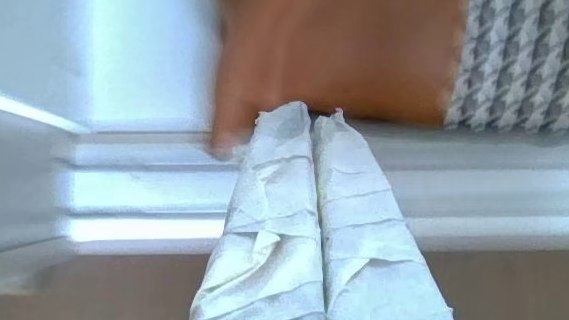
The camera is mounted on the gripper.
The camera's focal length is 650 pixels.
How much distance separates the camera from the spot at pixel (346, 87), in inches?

In this image, the depth of the spot at pixel (346, 87) is roughly 17.9in.

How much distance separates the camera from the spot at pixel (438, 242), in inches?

In this image, the depth of the spot at pixel (438, 242) is roughly 21.9in.

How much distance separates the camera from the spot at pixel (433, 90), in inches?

In this image, the depth of the spot at pixel (433, 90) is roughly 18.0in.

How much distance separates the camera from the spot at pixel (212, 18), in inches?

In this image, the depth of the spot at pixel (212, 18) is roughly 21.3in.

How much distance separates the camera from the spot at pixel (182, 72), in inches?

In this image, the depth of the spot at pixel (182, 72) is roughly 21.1in.

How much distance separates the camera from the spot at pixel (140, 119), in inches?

In this image, the depth of the spot at pixel (140, 119) is roughly 20.9in.

